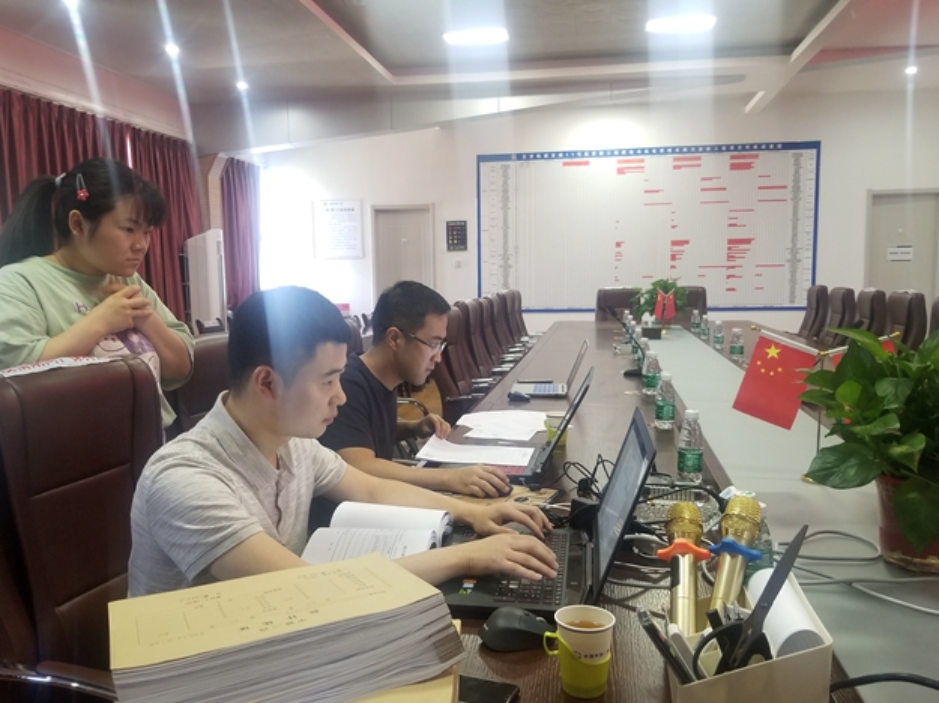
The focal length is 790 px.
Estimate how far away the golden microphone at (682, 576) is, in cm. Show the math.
Opposite edges: (672, 504), (694, 633)
True size across the view: about 16.9 cm
Size in pixels = sqrt((694 - 672)^2 + (633 - 504)^2) = 131 px
Distance = focal length * true size / size in pixels = 790 * 16.9 / 131 = 101.9 cm
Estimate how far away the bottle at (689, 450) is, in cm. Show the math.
Opposite edges: (691, 409), (689, 482)
True size across the view: about 18.1 cm
Size in pixels = sqrt((691 - 689)^2 + (482 - 409)^2) = 73 px
Distance = focal length * true size / size in pixels = 790 * 18.1 / 73 = 195.9 cm
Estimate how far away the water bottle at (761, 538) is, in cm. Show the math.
Opposite edges: (764, 504), (747, 579)
True size across the view: about 12.4 cm
Size in pixels = sqrt((764 - 747)^2 + (579 - 504)^2) = 77 px
Distance = focal length * true size / size in pixels = 790 * 12.4 / 77 = 127.2 cm
